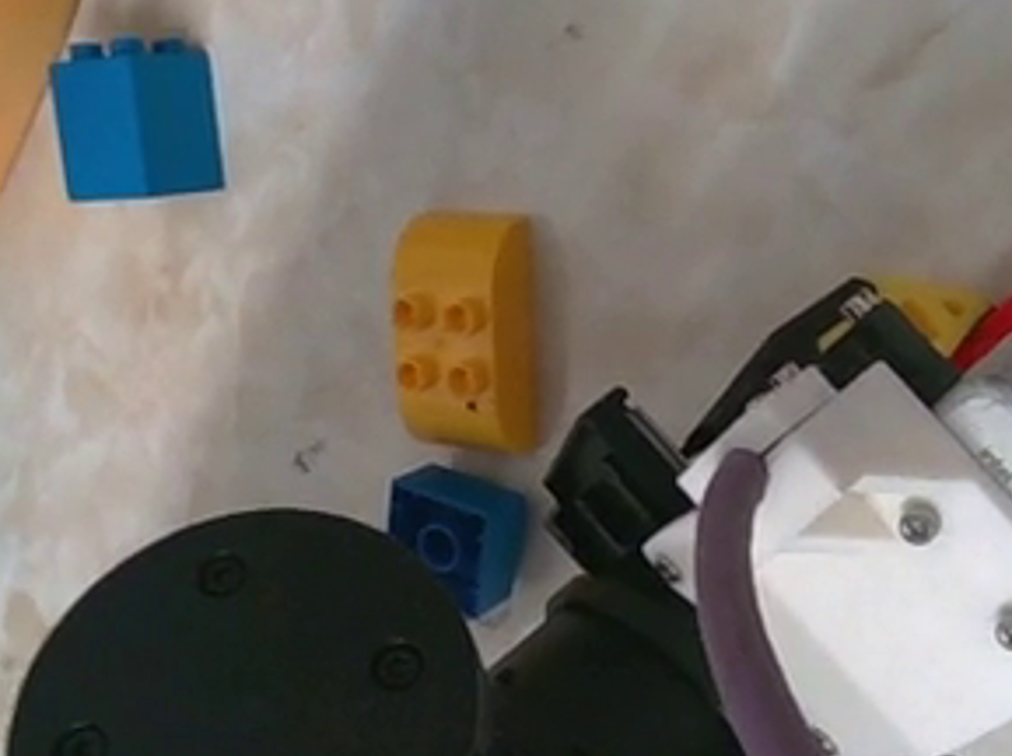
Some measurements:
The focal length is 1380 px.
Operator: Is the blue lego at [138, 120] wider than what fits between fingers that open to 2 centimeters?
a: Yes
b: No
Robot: a
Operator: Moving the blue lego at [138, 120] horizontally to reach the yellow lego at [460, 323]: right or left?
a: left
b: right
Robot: b
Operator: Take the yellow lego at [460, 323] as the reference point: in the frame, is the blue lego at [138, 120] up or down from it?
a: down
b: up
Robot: b
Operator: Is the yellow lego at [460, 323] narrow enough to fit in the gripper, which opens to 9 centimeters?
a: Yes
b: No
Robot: a
